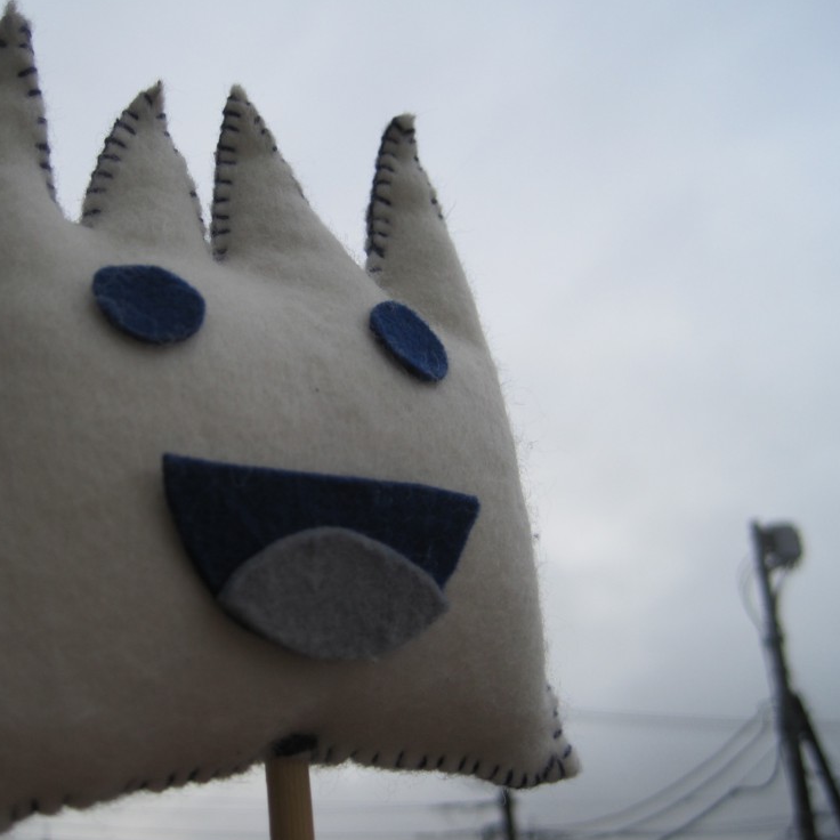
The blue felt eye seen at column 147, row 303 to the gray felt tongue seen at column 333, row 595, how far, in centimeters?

7.2 cm.

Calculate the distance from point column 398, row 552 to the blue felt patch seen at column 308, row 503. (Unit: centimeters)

2.4 cm.

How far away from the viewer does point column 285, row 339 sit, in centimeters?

30.9 cm.

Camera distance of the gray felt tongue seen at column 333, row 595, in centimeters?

28.6 cm.

